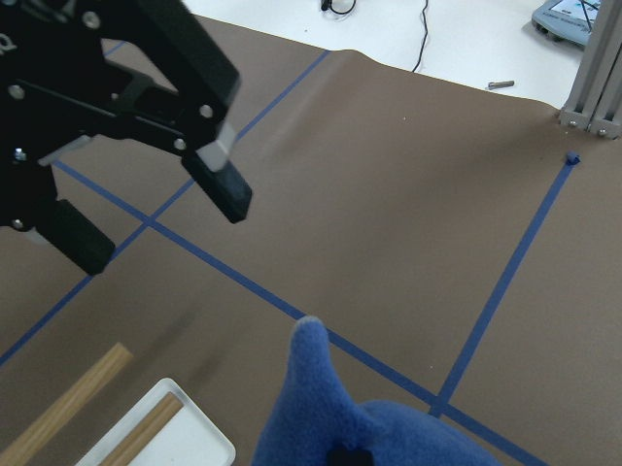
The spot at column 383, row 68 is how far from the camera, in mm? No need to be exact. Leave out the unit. 677
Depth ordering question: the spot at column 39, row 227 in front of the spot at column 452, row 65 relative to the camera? Yes
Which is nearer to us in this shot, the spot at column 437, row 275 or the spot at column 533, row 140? spot at column 437, row 275
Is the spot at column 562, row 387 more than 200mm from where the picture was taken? Yes
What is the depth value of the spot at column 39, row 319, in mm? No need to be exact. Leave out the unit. 508
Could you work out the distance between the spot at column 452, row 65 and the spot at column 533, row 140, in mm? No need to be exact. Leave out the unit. 332
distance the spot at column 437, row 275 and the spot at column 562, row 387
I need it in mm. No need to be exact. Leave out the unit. 145
